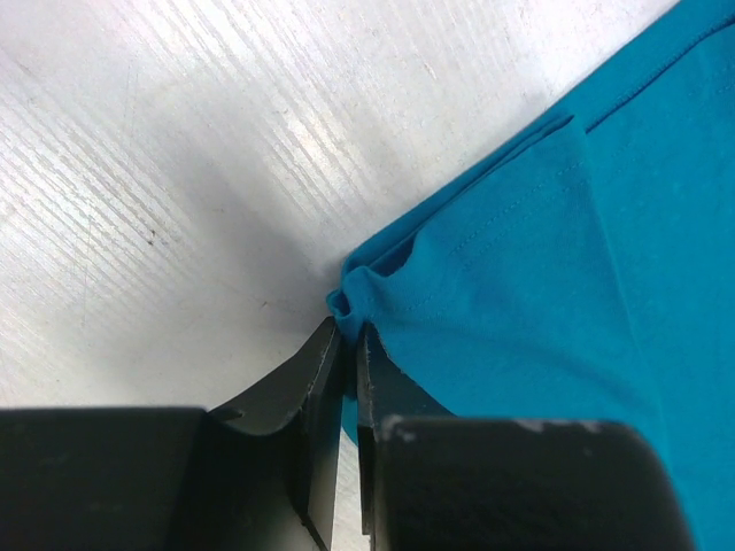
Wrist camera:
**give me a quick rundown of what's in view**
A black two-jaw gripper is pinching the corner of a teal cloth with stitched edges. The cloth is folded over in layers and covers the right side of the view. Under it is a pale, whitish-grey surface with a streaky grain.

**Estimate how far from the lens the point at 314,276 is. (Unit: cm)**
About 14.5 cm

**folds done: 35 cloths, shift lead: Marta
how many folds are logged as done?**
35 cloths have been folded so far.

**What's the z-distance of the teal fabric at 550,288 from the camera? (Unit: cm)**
About 16.9 cm

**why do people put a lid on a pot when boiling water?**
A lid traps heat and steam, so the water boils faster.

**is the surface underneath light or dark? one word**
Light

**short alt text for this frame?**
Black gripper pinching folded teal cloth

